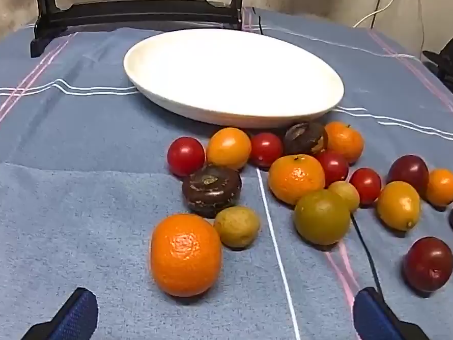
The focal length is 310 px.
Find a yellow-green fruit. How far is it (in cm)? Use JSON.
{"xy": [235, 224], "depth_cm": 19.5}
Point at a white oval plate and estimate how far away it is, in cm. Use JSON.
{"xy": [204, 74], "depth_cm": 36.6}
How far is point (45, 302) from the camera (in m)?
0.16
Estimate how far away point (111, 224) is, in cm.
20.4
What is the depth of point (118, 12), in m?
0.45
